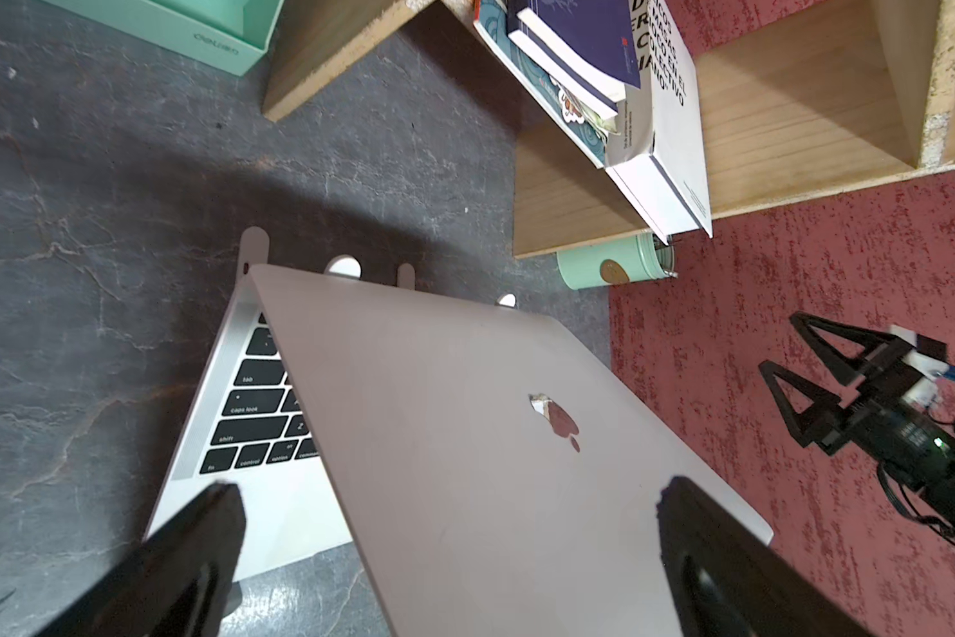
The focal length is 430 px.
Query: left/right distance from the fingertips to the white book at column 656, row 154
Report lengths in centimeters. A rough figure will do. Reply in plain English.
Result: The left/right displacement of the white book at column 656, row 154 relative to the tool tip is 17 cm to the right.
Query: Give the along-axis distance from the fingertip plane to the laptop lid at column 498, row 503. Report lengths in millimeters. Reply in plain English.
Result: Depth-wise, along the approach, the laptop lid at column 498, row 503 lies in front of the fingers by 58 mm.
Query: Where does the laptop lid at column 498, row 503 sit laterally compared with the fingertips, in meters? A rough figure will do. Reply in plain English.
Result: Taken left-right from the claw, the laptop lid at column 498, row 503 is located 0.02 m to the right.
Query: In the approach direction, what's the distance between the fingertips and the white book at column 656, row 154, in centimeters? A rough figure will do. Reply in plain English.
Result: Along the tool axis, the white book at column 656, row 154 sits beyond the tool tip by 28 cm.
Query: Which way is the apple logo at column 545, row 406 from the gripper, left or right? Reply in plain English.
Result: The side of the gripper that the apple logo at column 545, row 406 is on is the right.
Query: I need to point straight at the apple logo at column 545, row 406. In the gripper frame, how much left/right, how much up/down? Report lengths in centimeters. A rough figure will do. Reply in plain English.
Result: The in-plane displacement from the gripper axis to the apple logo at column 545, row 406 amounts to 6 cm to the right and 12 cm down.
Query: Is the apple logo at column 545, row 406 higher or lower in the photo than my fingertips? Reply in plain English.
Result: The apple logo at column 545, row 406 is higher in the photo.
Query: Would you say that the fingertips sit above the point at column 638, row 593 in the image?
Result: Yes.
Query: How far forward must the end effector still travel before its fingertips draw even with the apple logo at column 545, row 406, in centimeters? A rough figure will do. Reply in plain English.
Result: The apple logo at column 545, row 406 lies ahead of the gripper tips, along the gripper axis, by 14 cm.
